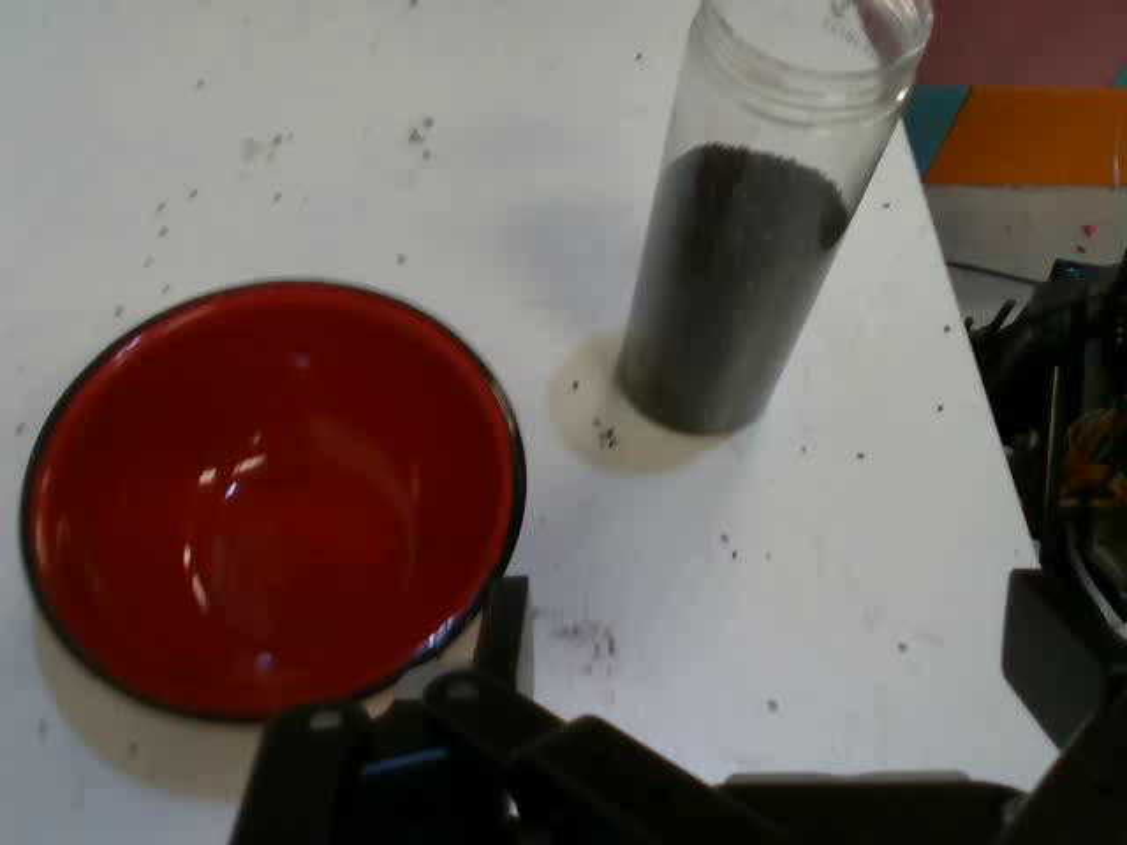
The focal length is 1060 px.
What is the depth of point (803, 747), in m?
0.37
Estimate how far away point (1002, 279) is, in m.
1.22
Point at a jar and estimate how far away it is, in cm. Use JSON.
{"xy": [793, 88], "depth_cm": 27.3}
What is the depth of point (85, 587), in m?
0.33
